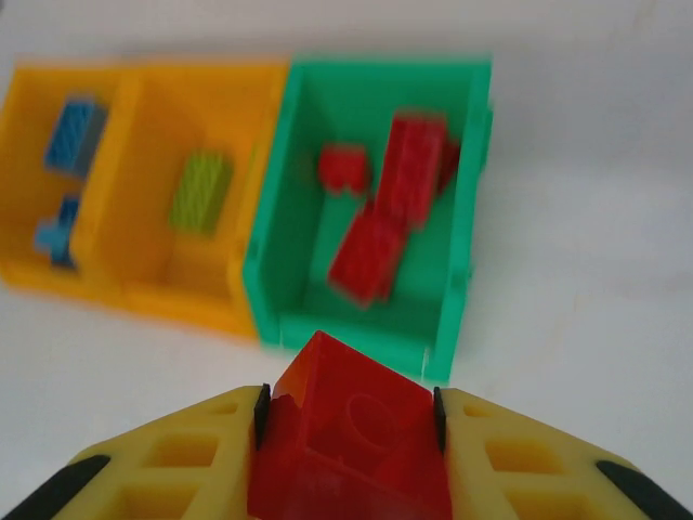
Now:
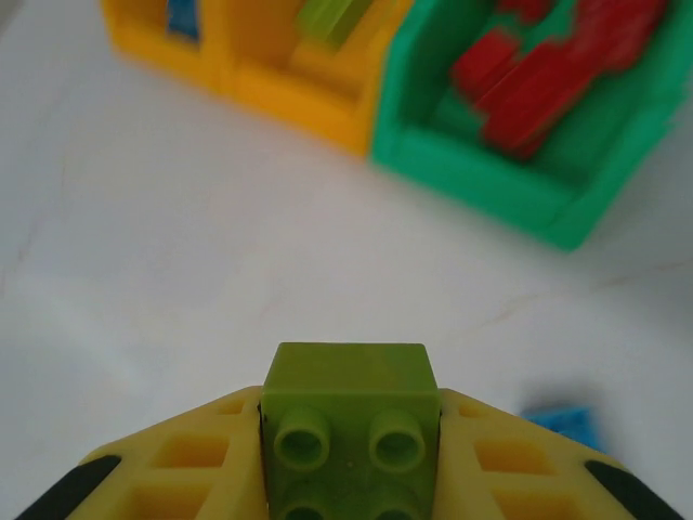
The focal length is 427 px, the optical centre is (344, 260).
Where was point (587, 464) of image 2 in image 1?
on the gripper
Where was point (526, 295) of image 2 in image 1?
hidden
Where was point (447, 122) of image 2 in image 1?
[320, 279]
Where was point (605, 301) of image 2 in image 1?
hidden
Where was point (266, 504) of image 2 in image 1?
on the gripper
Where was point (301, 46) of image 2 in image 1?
[178, 235]
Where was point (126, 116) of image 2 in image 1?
[34, 335]
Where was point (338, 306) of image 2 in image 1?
hidden
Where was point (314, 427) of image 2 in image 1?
moved
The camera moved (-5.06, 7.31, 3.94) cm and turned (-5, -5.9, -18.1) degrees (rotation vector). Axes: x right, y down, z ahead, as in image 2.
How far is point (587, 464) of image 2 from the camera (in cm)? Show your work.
Same point in image 1: it moves with the camera, so can't triangulate
Depth by eye ≈ 6.1 cm
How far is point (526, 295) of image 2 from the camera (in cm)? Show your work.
Same point in image 1: hidden, so can't triangulate
Depth by eye ≈ 23.6 cm
